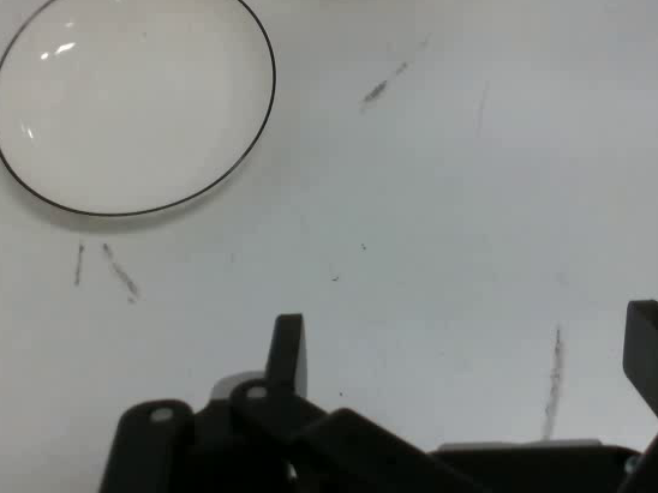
The depth of the plate near (132, 90) is 48 centimetres.
Between the spot at (160, 62) and the spot at (408, 398), the one more in the foreground is the spot at (408, 398).
Between the plate near (132, 90) and the spot at (599, 84), the distance is 30 centimetres.
The spot at (599, 84) has a depth from the camera of 47 centimetres.
